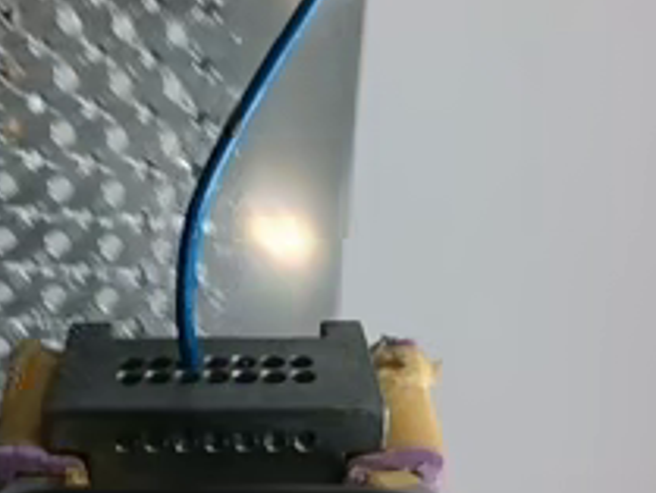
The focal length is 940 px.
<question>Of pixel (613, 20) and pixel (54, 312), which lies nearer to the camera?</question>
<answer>pixel (54, 312)</answer>
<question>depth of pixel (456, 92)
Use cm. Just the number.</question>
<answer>39.1</answer>
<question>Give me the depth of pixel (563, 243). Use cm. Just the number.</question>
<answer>41.6</answer>
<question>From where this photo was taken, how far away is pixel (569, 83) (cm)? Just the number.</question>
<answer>40.8</answer>
